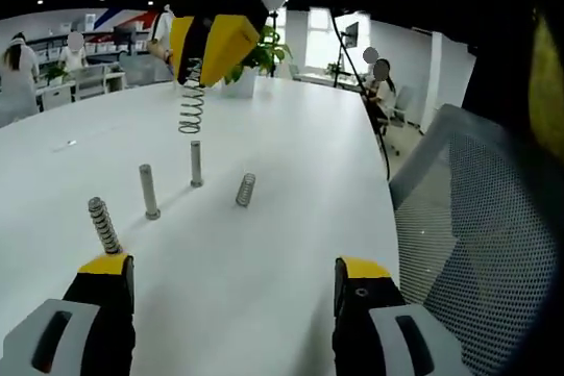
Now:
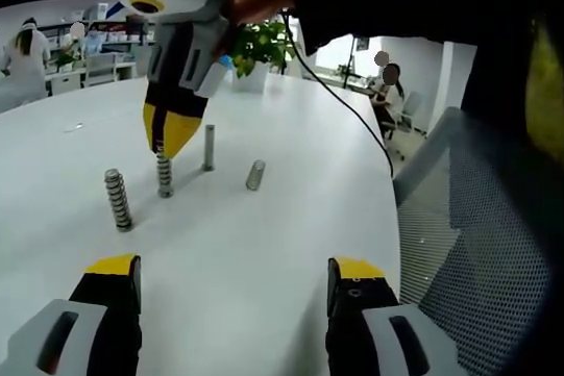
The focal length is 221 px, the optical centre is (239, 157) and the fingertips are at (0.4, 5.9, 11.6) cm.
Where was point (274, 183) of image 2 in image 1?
[265, 195]
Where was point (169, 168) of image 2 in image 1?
[153, 191]
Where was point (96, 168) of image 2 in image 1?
[86, 189]
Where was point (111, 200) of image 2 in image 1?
[96, 228]
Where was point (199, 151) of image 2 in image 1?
[186, 168]
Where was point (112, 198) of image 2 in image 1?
[97, 226]
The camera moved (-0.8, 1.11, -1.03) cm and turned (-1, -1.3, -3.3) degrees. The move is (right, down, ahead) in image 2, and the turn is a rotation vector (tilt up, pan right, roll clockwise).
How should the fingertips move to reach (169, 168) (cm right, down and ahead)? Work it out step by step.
Same point in image 1: (153, 191)
Lens distortion: too large to triangulate
Depth ~ 21.3 cm
Right of the camera ~ -7.0 cm
Down from the camera ~ 1.1 cm
From the fingertips = (right, down, depth) - fingertips = (-7.0, 1.1, 21.3) - (0.4, 5.9, 11.6) = (-7.4, -4.8, 9.7) cm
Would the fingertips close on that exact spot? no
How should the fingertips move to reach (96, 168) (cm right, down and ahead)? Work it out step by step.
Same point in image 1: (86, 189)
Lens distortion: too large to triangulate
Depth ~ 25.6 cm
Right of the camera ~ -19.5 cm
Down from the camera ~ 1.5 cm
From the fingertips = (right, down, depth) - fingertips = (-19.5, 1.5, 25.6) - (0.4, 5.9, 11.6) = (-19.9, -4.4, 14.0) cm
Would the fingertips close on that exact spot? no
